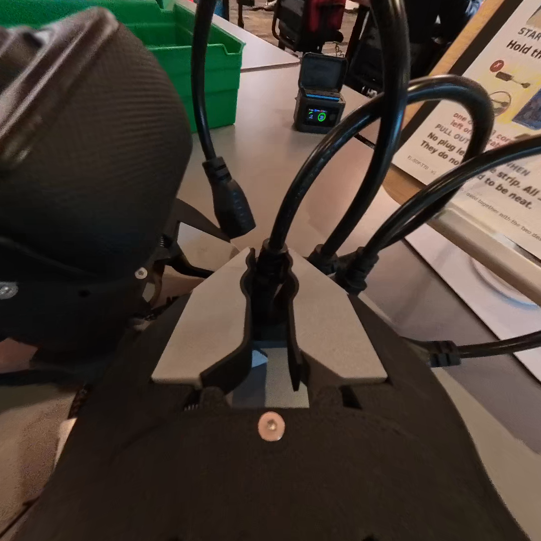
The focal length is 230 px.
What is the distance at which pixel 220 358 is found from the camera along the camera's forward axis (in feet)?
0.224

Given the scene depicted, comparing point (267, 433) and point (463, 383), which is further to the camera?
point (463, 383)

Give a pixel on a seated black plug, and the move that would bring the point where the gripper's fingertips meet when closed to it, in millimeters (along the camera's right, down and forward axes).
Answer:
(270, 275), offset (1, 17, -22)

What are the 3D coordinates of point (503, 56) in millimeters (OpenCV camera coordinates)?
(157, -144, 153)

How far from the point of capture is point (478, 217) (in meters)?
0.164

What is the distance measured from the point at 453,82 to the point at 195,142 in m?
0.346

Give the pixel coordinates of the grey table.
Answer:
(272, 122)

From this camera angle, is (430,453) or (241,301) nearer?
(430,453)

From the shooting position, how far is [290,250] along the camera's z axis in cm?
12.7

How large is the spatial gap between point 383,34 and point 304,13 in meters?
2.542

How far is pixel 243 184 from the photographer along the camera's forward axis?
0.303m

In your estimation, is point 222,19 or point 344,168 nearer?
point 344,168

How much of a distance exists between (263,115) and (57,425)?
48.7 cm

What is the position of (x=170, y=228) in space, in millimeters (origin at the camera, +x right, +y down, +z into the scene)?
(-56, -24, 128)

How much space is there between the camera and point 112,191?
0.034 m

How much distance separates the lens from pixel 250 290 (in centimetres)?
11.3

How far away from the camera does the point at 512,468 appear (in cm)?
16.3

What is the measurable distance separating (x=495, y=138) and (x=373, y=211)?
0.147 m

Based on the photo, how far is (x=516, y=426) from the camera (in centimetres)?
17.9
